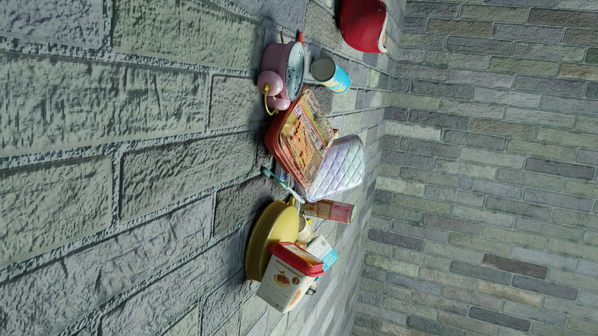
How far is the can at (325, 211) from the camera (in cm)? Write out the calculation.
Edges: (302, 204), (354, 215)
Physical size across the view: about 15.2 cm
Size in pixels = sqrt((354 - 302)^2 + (215 - 204)^2) = 53 px
Focal length: about 430 px
Depth = focal length * physical size / size in pixels = 430 * 15.2 / 53 = 123.3 cm
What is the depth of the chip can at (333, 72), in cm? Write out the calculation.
Edges: (312, 61), (349, 87)
Physical size across the view: about 12.8 cm
Size in pixels = sqrt((349 - 312)^2 + (87 - 61)^2) = 45 px
Depth = focal length * physical size / size in pixels = 430 * 12.8 / 45 = 122.3 cm
